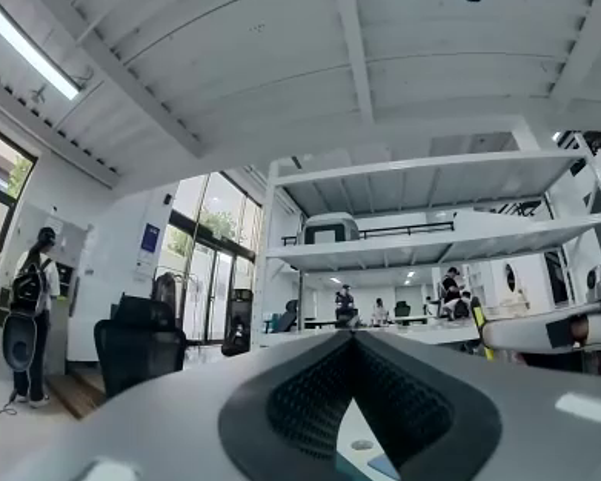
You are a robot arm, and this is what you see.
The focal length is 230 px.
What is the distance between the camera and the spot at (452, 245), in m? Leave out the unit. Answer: 0.98
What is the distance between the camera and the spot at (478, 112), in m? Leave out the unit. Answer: 1.49
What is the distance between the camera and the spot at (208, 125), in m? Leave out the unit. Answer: 2.23
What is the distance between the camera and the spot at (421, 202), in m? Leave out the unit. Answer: 1.45
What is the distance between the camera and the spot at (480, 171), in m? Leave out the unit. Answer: 1.03
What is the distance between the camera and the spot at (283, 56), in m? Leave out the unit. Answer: 1.48
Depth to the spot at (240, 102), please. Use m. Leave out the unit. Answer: 1.94
